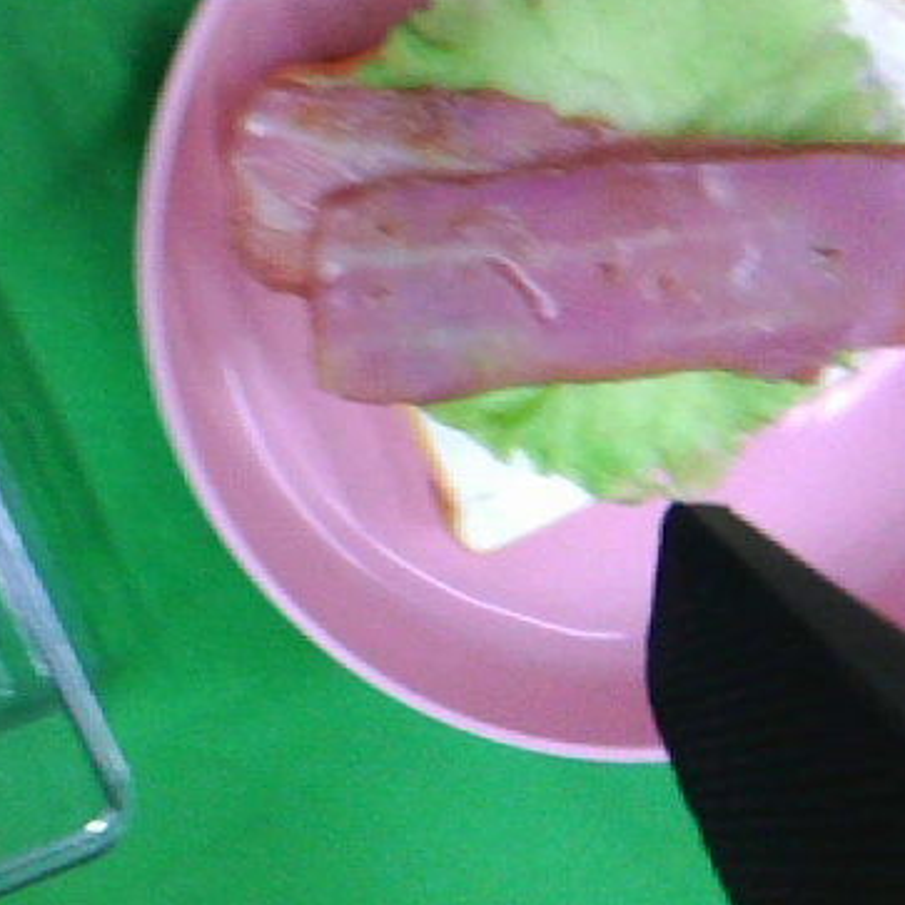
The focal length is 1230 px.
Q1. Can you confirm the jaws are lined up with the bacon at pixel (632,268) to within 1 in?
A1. no

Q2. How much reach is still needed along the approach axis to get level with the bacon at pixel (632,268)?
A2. 12.5 cm more.

